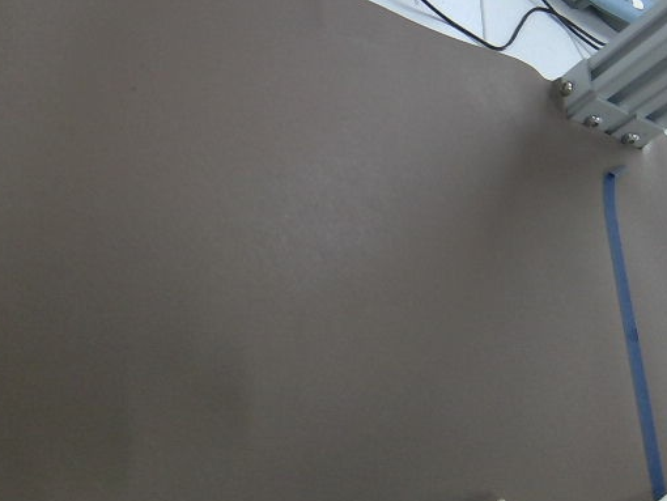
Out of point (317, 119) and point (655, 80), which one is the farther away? Between point (317, 119) and point (655, 80), the one lying at greater depth is point (655, 80).
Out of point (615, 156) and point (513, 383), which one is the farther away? Between point (615, 156) and point (513, 383), the one lying at greater depth is point (615, 156).
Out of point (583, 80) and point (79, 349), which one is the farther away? Between point (583, 80) and point (79, 349), the one lying at greater depth is point (583, 80).
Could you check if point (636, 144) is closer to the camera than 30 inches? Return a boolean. True
